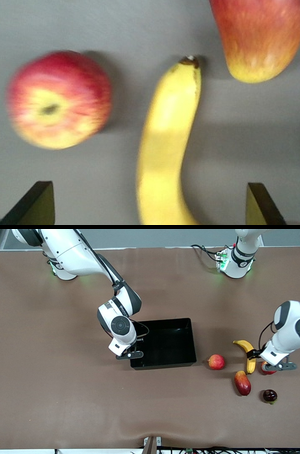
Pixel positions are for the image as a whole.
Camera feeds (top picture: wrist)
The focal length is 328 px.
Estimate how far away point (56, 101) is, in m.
0.225
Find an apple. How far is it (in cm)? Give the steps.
Location: (57, 99)
Endpoints: (11, 122), (108, 78)
Size in the image = sqrt((108 - 11)^2 + (122 - 78)^2) = 107 px
True size ≈ 7.5 cm
Depth = focal length * true size / size in the image = 328 * 7.5 / 107 = 23.0 cm
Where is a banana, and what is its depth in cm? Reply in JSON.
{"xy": [165, 165], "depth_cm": 25.7}
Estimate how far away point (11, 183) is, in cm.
30.9
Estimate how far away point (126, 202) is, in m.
0.301
